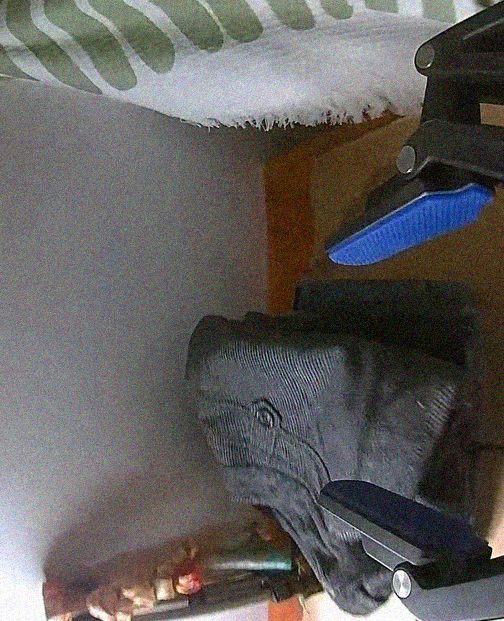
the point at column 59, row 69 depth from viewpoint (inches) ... 11.5
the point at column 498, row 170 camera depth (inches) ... 2.1
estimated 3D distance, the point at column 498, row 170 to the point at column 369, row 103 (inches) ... 13.6
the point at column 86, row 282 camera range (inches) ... 14.3
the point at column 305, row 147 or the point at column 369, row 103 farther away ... point at column 305, row 147
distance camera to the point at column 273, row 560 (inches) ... 14.5
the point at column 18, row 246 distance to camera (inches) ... 12.7
